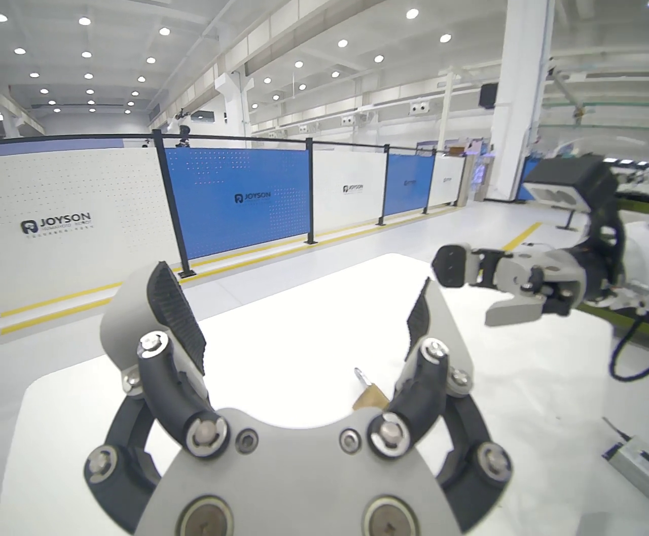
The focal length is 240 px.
the spot at (x=458, y=60) vs the spot at (x=523, y=135) closest: the spot at (x=523, y=135)
farther from lens, the spot at (x=359, y=257) or the spot at (x=318, y=45): the spot at (x=318, y=45)
estimated depth of the spot at (x=468, y=117): 5.16 m
